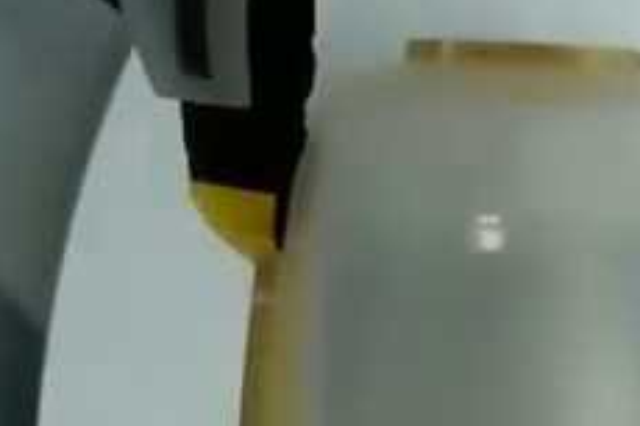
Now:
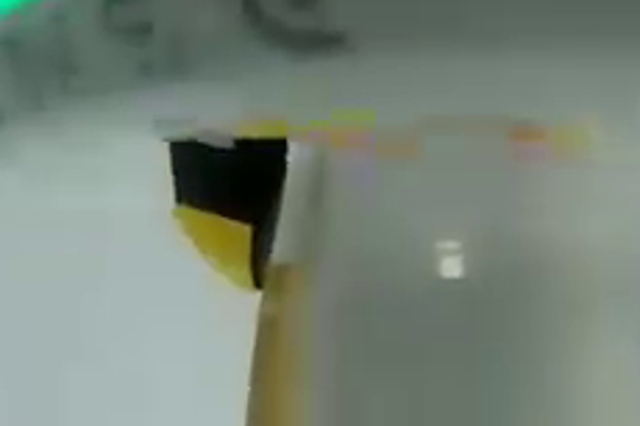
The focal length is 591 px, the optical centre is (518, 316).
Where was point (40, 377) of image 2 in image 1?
hidden
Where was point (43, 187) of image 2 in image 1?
hidden
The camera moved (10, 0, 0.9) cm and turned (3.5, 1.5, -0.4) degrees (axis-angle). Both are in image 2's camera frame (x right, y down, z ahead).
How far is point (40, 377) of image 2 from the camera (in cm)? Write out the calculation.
Same point in image 1: hidden, so can't triangulate
Estimated depth ~ 17.2 cm
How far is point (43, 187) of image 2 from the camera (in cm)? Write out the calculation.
Same point in image 1: hidden, so can't triangulate
Estimated depth ~ 20.1 cm
